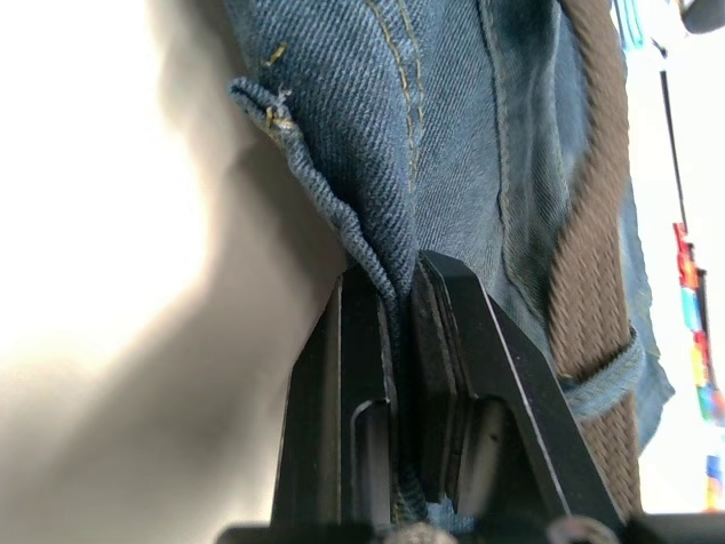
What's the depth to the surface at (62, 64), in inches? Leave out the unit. 2.8
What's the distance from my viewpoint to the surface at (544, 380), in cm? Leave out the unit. 6.2
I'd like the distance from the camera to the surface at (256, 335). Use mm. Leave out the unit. 89
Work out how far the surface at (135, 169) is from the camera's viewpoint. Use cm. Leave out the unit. 7.7
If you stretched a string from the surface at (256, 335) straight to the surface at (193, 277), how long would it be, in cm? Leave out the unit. 1.7
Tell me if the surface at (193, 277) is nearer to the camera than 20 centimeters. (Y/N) Y
